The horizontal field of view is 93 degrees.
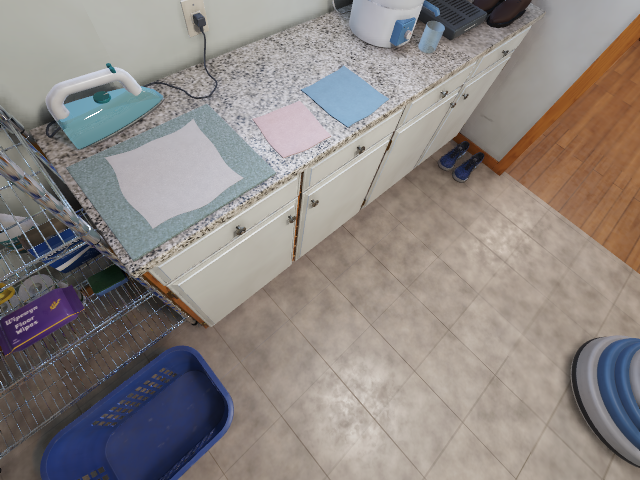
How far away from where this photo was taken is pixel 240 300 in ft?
4.644

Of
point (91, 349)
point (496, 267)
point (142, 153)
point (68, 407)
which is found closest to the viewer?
point (142, 153)

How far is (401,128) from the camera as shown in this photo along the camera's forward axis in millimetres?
1294

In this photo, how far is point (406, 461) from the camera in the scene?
135.1cm

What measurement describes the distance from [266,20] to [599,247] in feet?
7.874

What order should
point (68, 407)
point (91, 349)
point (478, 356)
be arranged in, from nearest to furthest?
point (68, 407) < point (91, 349) < point (478, 356)

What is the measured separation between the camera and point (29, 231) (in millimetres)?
873

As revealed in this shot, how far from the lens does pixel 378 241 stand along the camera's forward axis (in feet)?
6.031

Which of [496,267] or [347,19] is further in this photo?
[496,267]

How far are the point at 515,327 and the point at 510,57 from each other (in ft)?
5.057

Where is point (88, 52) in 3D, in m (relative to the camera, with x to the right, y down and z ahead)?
(-0.619, -0.502, 0.812)

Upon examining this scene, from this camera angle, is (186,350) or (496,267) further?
(496,267)

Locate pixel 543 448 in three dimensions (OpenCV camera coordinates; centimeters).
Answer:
(106.0, 98.8, 143.9)

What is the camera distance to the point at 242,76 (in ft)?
3.369

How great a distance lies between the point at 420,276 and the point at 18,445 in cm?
197.7

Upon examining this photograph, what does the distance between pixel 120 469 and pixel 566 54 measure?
2.820 m

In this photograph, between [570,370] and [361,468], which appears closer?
[361,468]

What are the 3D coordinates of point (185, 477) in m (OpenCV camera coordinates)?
(-0.548, 0.968, 1.237)

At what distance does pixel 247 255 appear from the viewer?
109.5cm

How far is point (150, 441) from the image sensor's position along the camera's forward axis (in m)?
1.274

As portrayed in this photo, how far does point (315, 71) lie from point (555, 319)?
185.3 cm

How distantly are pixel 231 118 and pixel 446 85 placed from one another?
916 mm

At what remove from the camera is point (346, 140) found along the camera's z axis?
0.964 m
